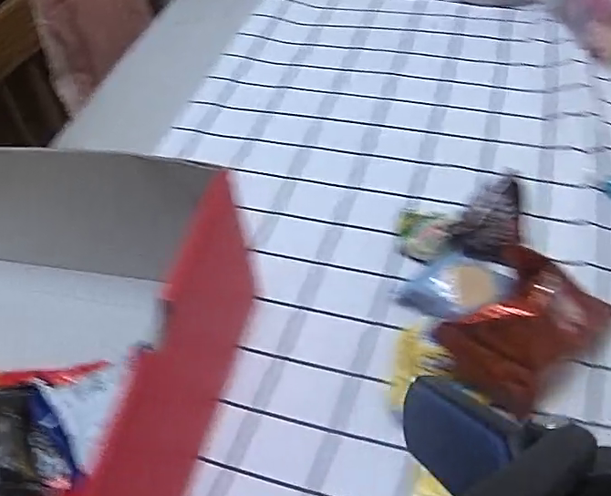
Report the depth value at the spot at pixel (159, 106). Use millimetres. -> Looks like 602 millimetres.
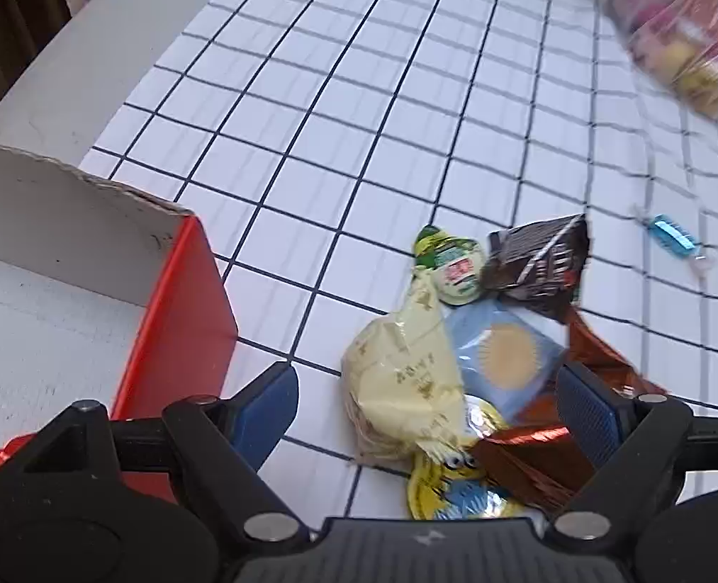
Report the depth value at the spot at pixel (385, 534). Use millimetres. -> Looks like 62 millimetres.
